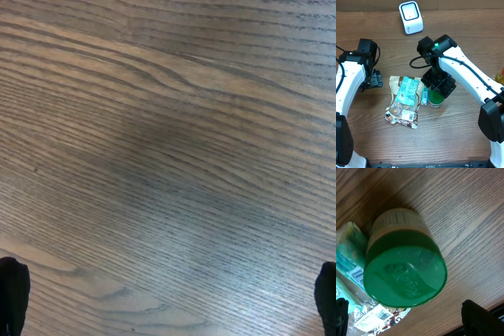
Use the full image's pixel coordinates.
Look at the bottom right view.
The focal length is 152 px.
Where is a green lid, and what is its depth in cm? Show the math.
Position in the image: (405, 273)
Opposite edges: (364, 268), (446, 268)
Apparent size = 446 - 364 = 82 px
True size: about 6.0 cm
Distance = focal length * true size / apparent size = 152 * 6.0 / 82 = 11.1 cm
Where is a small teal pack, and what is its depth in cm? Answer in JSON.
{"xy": [346, 256], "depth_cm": 13.5}
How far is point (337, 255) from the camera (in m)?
0.132
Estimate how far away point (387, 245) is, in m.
0.107
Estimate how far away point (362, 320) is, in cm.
22.1
